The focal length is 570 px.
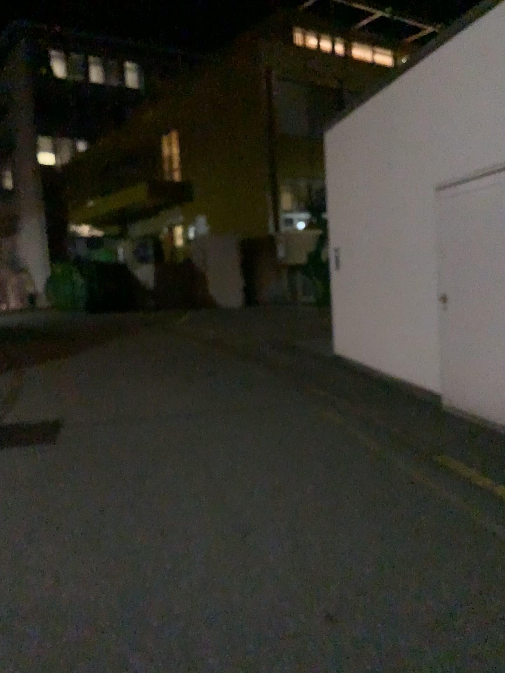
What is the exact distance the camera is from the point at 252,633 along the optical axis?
2309 millimetres

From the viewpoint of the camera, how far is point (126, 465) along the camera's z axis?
4.24m

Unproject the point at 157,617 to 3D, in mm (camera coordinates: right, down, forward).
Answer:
(-397, 1227, 2426)

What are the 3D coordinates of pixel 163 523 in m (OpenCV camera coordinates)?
(-0.51, 1.12, 3.30)

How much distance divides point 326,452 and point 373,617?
209cm

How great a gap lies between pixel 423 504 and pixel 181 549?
150 cm

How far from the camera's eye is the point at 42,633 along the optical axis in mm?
2340

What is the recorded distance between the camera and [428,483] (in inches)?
149

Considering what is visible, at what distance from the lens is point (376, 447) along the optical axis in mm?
4543

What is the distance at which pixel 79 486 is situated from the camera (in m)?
3.86

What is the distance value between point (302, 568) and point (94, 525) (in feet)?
4.09

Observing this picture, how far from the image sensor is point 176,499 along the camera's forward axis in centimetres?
362

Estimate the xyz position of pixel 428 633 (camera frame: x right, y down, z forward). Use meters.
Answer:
(0.71, 1.22, 2.28)

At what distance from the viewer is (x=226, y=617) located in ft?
7.91

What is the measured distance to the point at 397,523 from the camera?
10.6 ft
